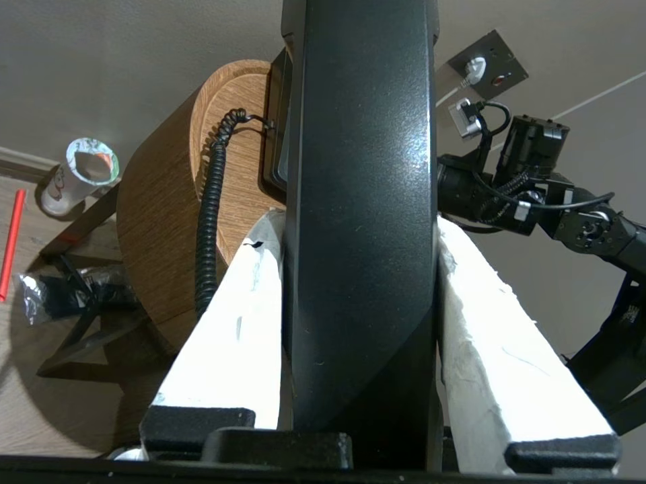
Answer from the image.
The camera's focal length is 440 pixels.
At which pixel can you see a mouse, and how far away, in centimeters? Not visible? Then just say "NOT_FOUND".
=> NOT_FOUND
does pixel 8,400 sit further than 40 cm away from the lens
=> yes
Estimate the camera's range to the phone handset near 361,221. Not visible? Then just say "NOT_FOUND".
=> 9.6 cm
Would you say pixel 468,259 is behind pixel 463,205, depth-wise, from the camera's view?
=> no
